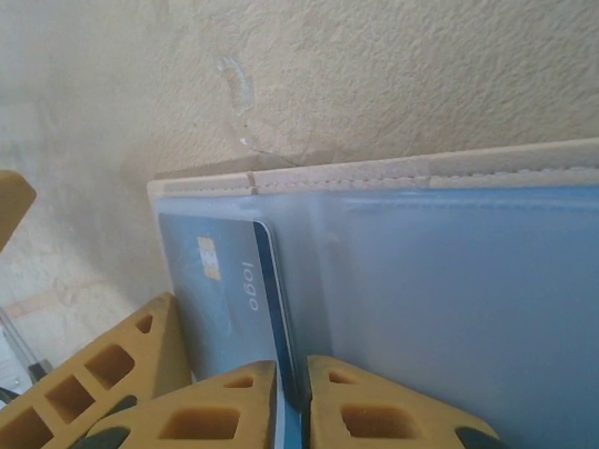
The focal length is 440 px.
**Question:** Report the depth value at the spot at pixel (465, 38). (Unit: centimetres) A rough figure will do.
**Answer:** 6 centimetres

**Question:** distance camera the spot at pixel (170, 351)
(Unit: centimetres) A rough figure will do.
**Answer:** 12 centimetres

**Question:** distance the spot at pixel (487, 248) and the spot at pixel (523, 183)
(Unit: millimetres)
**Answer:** 10 millimetres

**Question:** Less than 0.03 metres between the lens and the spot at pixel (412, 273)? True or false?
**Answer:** false

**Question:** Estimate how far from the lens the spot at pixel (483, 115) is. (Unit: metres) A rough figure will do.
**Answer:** 0.06 metres

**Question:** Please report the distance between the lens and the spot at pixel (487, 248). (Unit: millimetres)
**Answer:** 64 millimetres

